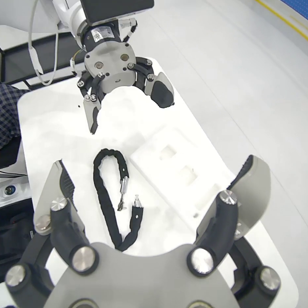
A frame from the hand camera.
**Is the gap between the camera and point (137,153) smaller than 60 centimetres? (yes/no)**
Yes

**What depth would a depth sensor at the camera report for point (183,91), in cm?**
The camera is 133.1 centimetres from point (183,91).

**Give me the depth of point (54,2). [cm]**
Looks like 21.4 centimetres.

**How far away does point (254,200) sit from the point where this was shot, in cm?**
That's 7.9 centimetres.

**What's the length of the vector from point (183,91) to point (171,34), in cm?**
Straight line: 77.5 centimetres.

